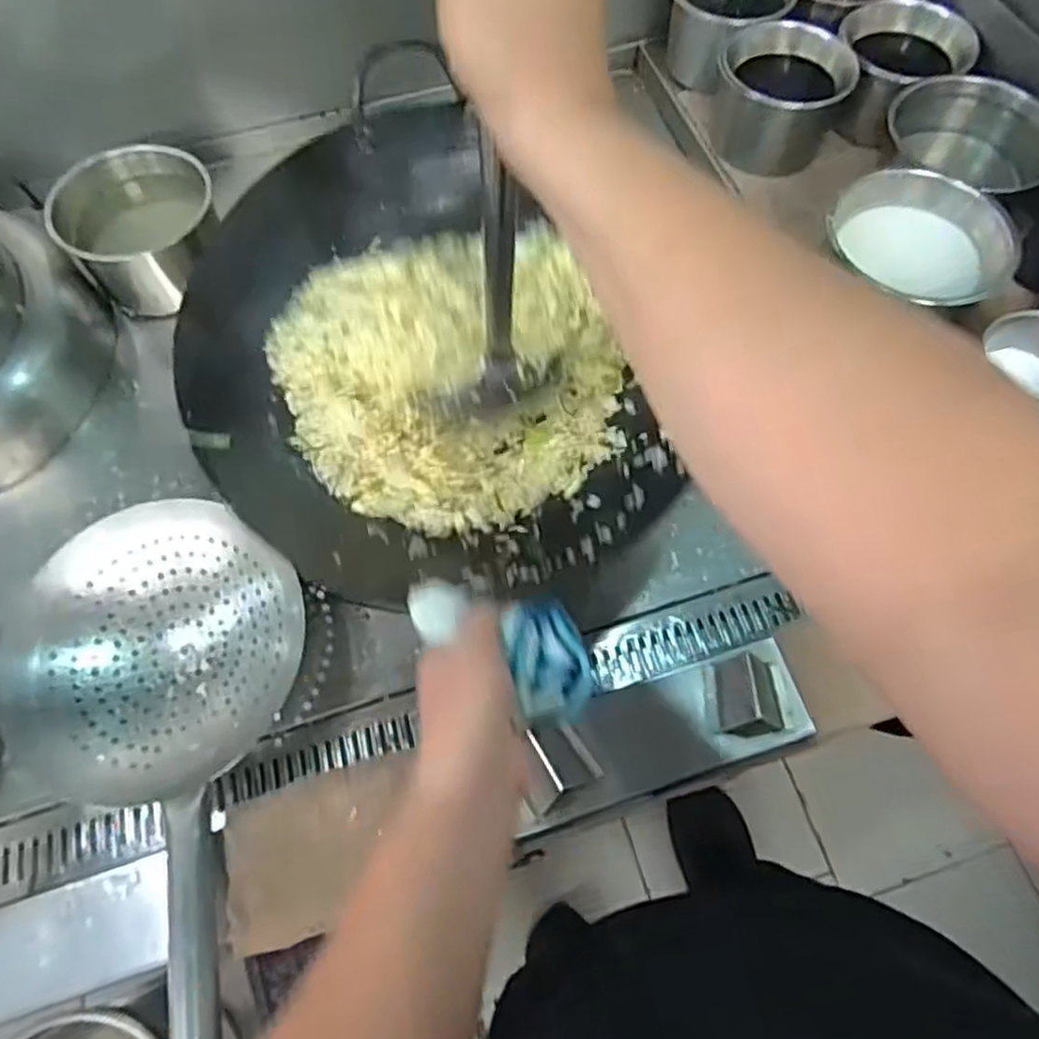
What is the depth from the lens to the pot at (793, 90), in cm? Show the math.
Edge pixels: (784, 20), (784, 177)
Real span parallel to the image plane ≈ 18.7 cm
Span in pixels = 177 − 20 = 157 px
Focal length ≈ 740 px
Distance from the camera = focal length × real span ÷ span in pixels = 740 × 18.7 ÷ 157 = 88.1 cm
